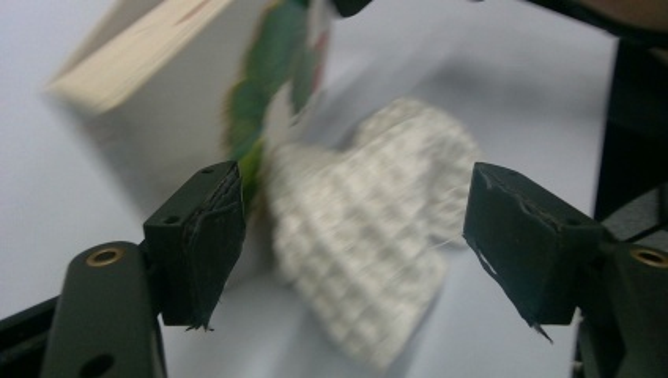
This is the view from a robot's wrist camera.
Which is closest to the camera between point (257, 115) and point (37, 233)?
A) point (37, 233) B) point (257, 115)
B

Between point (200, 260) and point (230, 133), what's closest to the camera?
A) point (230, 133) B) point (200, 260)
B

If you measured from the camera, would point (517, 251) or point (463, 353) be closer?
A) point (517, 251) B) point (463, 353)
A

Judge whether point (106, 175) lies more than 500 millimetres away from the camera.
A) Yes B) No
B

